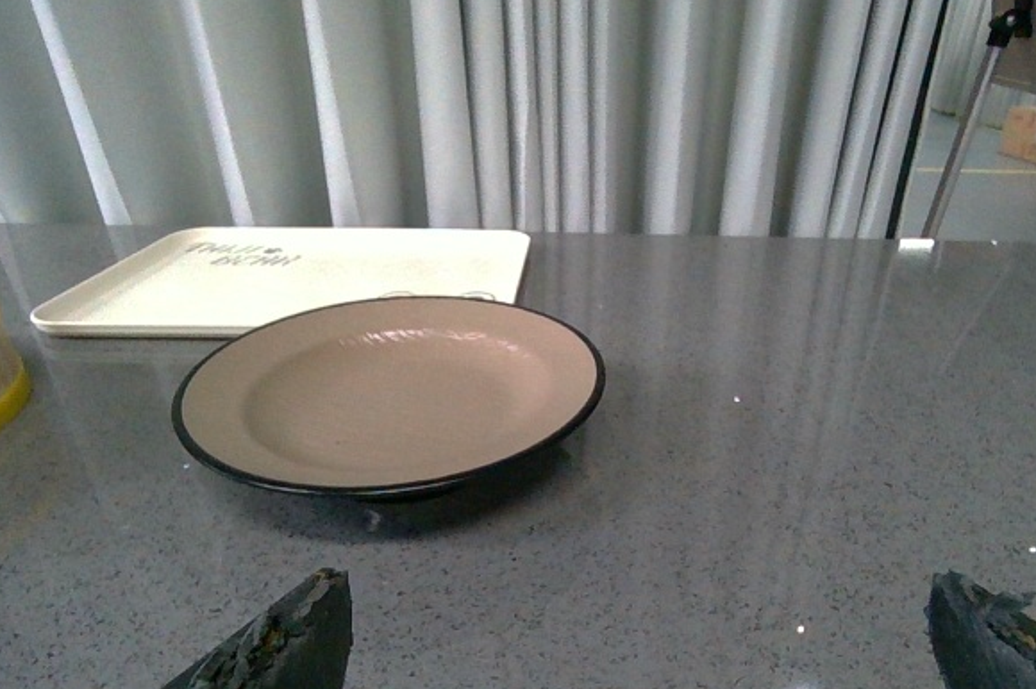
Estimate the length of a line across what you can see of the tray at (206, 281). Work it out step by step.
Actual size ≈ 37.7 cm
Edge pixels: (84, 282), (518, 282)
Size in the image = 518 - 84 = 434 px
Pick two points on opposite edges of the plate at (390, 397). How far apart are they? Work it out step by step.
Actual size ≈ 21.3 cm
Edge pixels: (175, 398), (599, 398)
Size in the image = 599 - 175 = 424 px
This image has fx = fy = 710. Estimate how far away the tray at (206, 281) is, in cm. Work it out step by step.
Distance = focal length × actual size / size in the image = 710 × 37.7 / 434 = 61.7 cm
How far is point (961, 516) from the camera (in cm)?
35.6
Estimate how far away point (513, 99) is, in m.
0.728
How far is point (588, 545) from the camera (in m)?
0.336
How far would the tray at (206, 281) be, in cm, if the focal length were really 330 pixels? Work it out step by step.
Distance = focal length × actual size / size in the image = 330 × 37.7 / 434 = 28.7 cm
